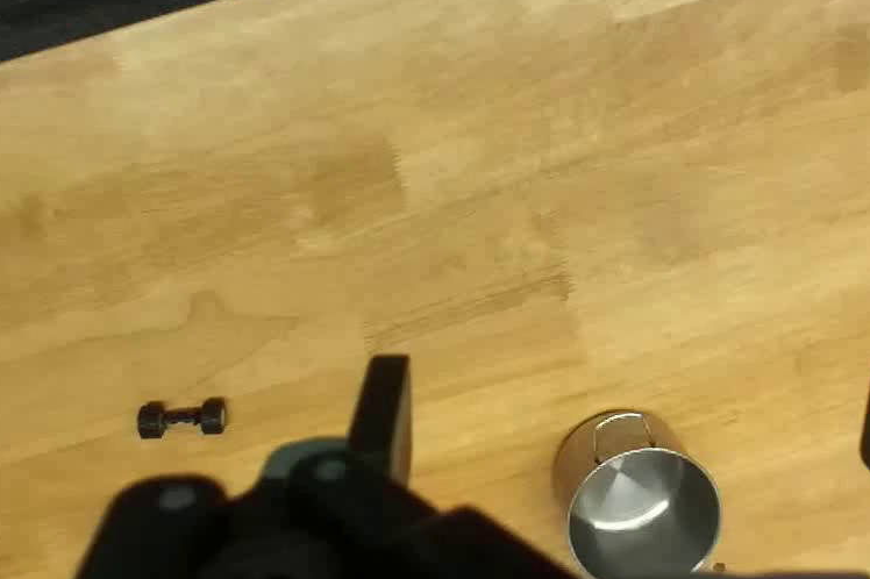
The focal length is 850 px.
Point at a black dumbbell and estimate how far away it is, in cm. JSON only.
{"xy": [182, 417], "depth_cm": 52.7}
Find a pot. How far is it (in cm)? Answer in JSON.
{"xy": [644, 515], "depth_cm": 57.1}
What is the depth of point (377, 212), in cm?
50.9
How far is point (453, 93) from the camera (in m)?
0.49
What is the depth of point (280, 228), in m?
0.51
